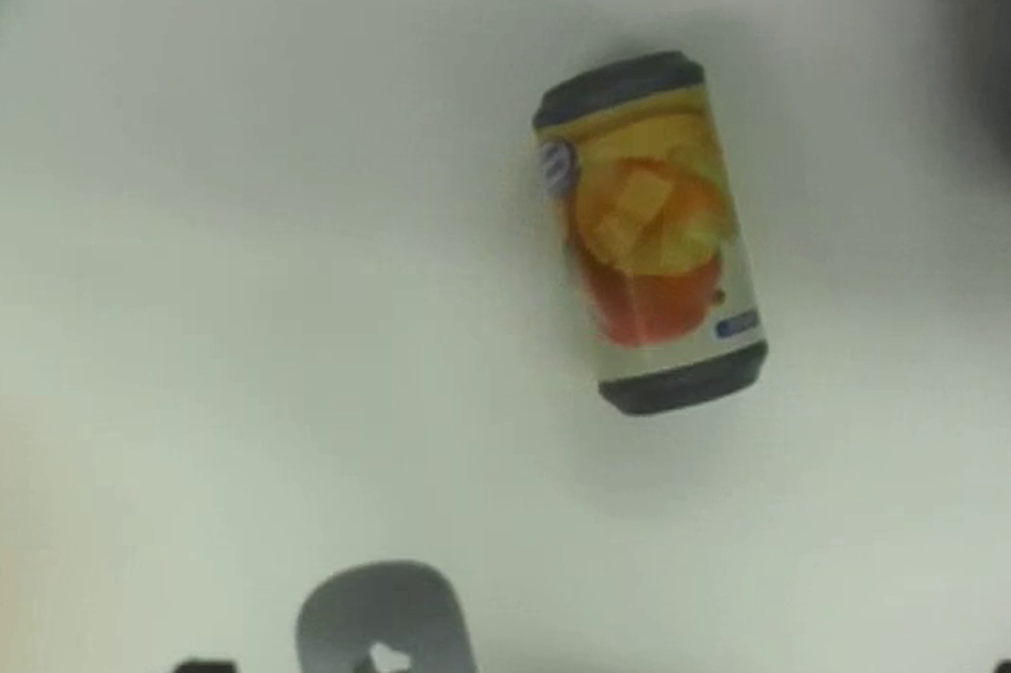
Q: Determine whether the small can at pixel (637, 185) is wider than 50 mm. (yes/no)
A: no
